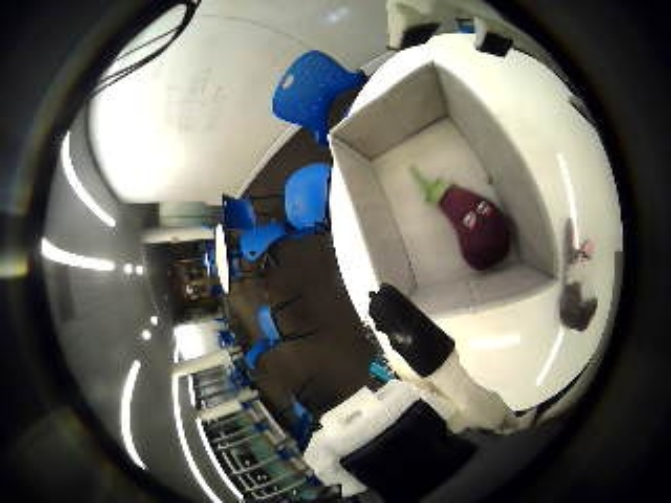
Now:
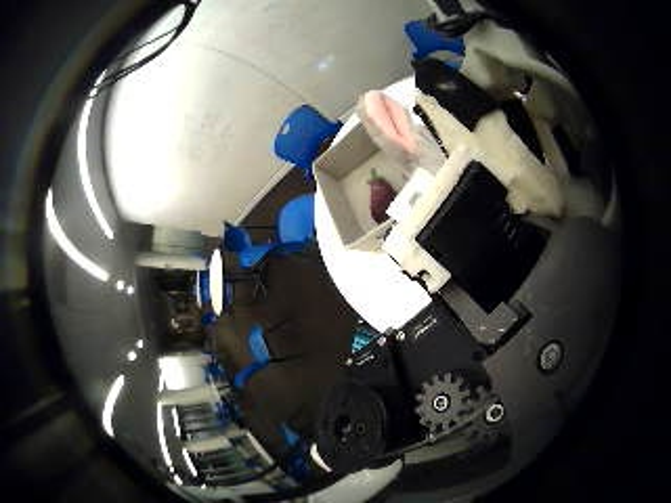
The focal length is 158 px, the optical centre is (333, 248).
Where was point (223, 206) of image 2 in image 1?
[223, 175]
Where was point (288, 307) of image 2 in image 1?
[297, 283]
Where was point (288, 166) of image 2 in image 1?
[293, 128]
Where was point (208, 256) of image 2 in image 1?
[214, 227]
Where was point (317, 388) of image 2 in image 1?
[325, 364]
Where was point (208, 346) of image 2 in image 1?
[221, 313]
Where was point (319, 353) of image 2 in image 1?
[329, 332]
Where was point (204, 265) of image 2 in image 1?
[212, 234]
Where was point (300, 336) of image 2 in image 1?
[310, 313]
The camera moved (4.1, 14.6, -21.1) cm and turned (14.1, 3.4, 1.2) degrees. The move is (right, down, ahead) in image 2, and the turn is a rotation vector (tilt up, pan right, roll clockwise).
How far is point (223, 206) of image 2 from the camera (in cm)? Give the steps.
Match in image 1: (223, 175)
Lens distortion: too large to triangulate
Depth ≈ 271.1 cm
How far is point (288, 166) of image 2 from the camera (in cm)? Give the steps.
Match in image 1: (293, 128)
Lens distortion: too large to triangulate
Depth ≈ 226.8 cm
